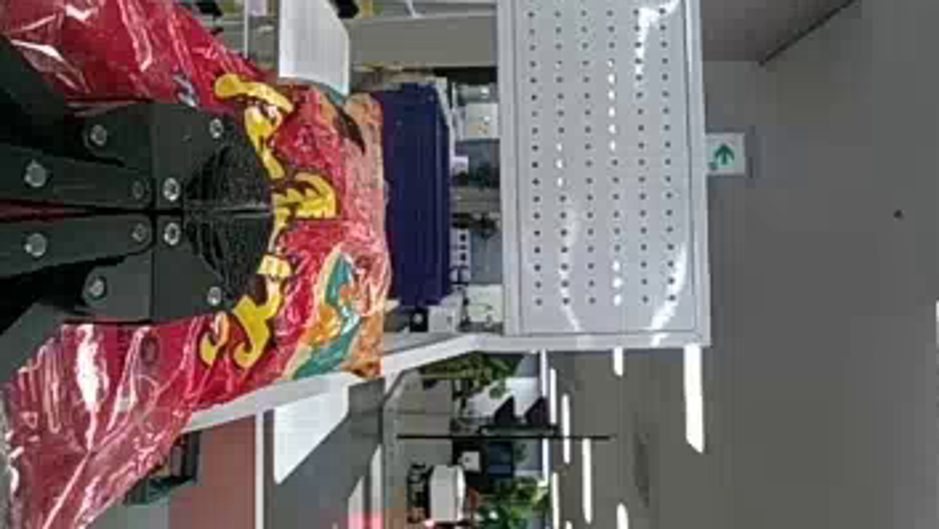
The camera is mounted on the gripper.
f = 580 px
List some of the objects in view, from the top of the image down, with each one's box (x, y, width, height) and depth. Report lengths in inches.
1. dark blue storage bin: [372, 85, 80, 223]; 55.2 in
2. green exit sign: [705, 133, 42, 42]; 122.7 in
3. ceiling light: [684, 346, 21, 106]; 153.9 in
4. green plant: [420, 354, 104, 45]; 337.7 in
5. ceiling light: [274, 388, 77, 96]; 52.5 in

